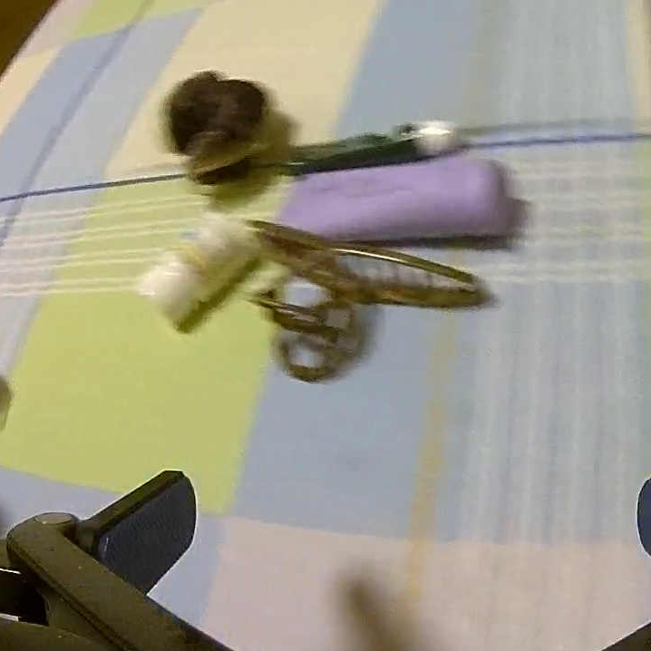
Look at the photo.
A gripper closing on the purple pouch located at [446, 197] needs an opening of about 3 cm.
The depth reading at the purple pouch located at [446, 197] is 26 cm.
